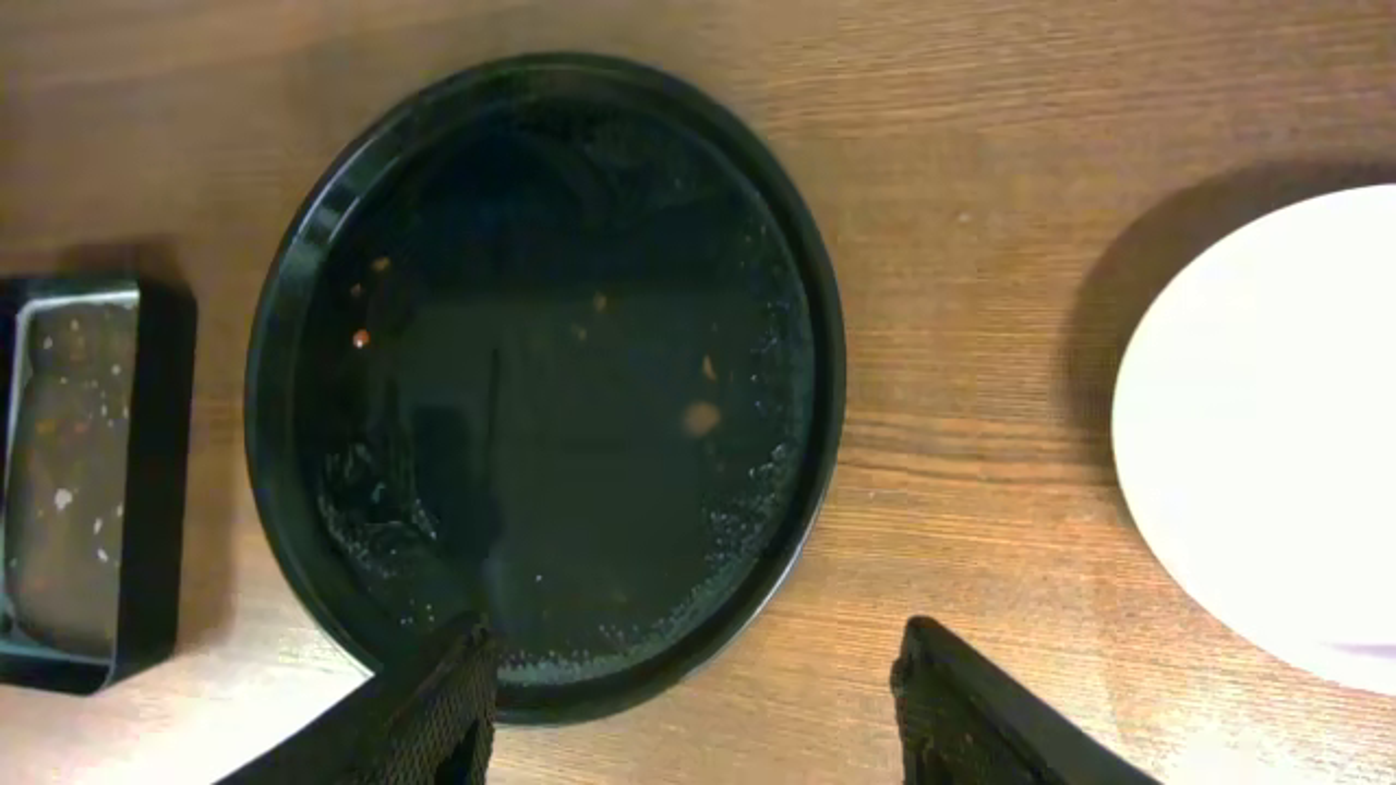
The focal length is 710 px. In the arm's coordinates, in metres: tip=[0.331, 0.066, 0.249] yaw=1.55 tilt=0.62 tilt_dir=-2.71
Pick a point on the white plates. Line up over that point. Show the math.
White plates: pixel (1268, 439)
Going straight down, the gripper lands at: (852, 525)
Offset right in the picture ≈ 0.171 m
Offset up in the picture ≈ 0.041 m
Picture right, in the arm's axes = (cos(yaw), sin(yaw)) = (cos(1.55), sin(1.55)) = (0.021, 1.000)
Picture up, in the arm's axes = (-sin(yaw), cos(yaw)) = (-1.000, 0.021)
Move = offset right × picture right + offset up × picture up = 0.171 × (0.021, 1.000) + 0.041 × (-1.000, 0.021) = (-0.037, 0.172) m
Target = tip + move = (0.331, 0.066) + (-0.037, 0.172) = (0.294, 0.238) m
Distance to move = √((-0.037)² + 0.172²) = 0.176 m
Already lined up (within 0.02 m)? 0.176 ≥ 0.02, so no
